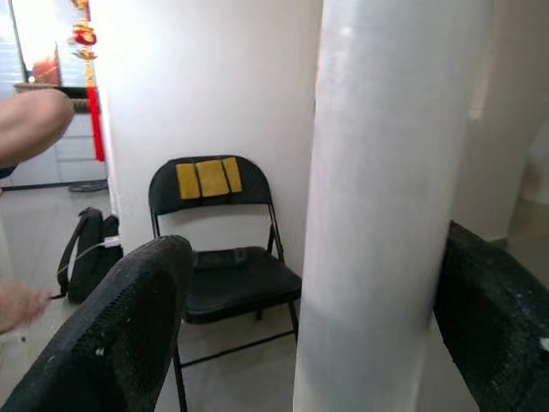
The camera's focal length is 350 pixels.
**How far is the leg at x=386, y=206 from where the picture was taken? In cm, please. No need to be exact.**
approximately 7 centimeters

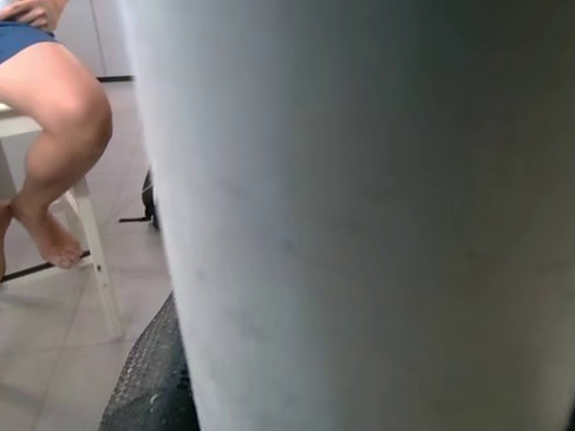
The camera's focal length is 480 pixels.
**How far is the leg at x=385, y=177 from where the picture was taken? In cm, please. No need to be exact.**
approximately 5 centimeters

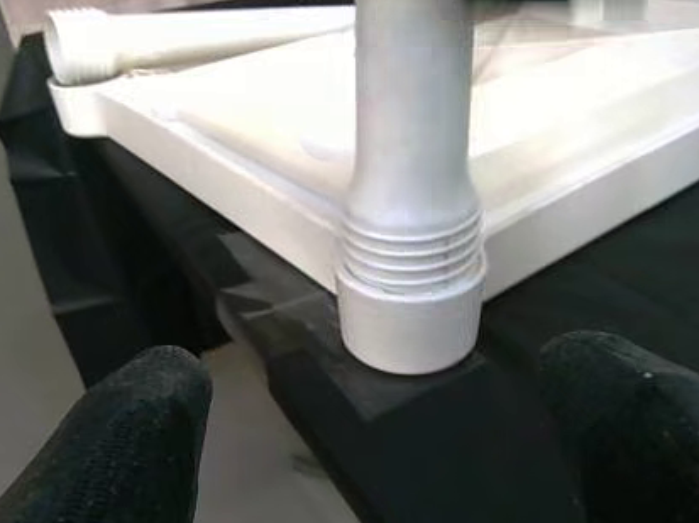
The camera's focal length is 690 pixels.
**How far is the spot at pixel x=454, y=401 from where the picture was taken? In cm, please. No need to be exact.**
approximately 24 centimeters

